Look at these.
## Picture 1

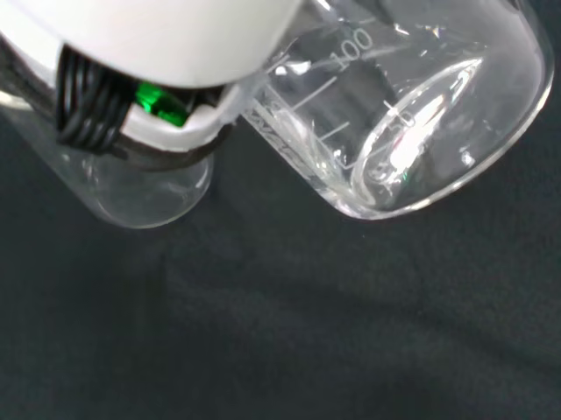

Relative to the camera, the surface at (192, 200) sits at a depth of 24.9 cm.
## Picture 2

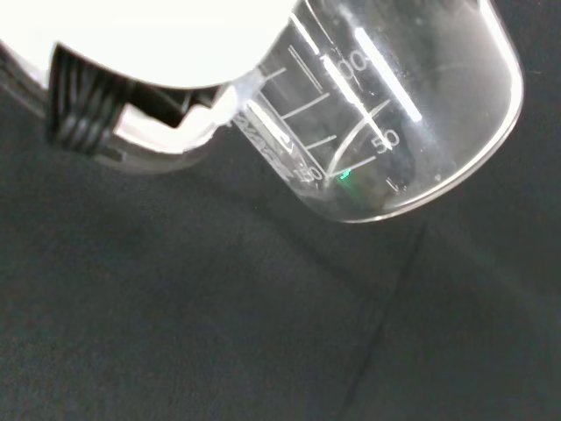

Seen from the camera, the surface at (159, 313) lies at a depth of 25.7 cm.
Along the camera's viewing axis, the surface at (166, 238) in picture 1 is 24.2 cm out.
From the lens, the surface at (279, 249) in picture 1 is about 24.0 cm away.
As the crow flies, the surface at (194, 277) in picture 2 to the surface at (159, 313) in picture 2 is 2.3 cm.
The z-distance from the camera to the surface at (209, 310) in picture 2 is 27.1 cm.
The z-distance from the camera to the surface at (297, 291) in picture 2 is 29.9 cm.
